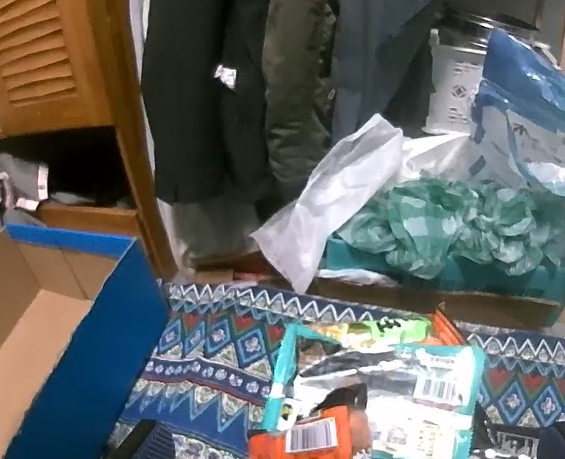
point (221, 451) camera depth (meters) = 0.324
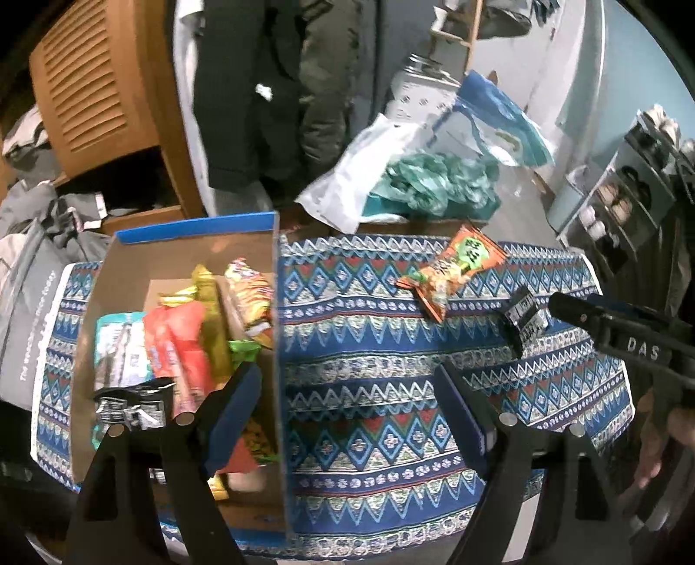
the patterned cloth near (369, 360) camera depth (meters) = 0.290
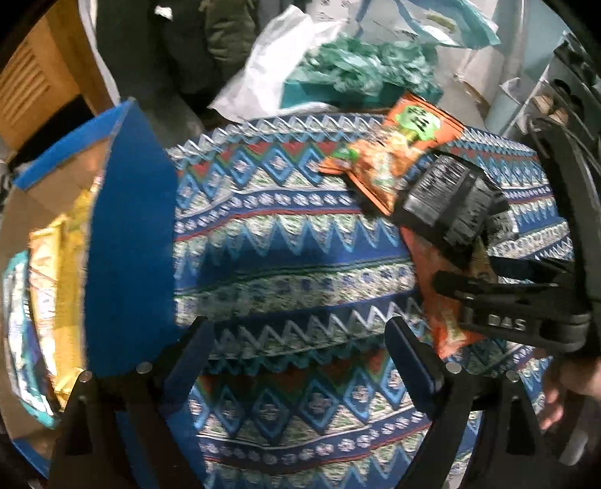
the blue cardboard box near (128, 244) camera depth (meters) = 0.118
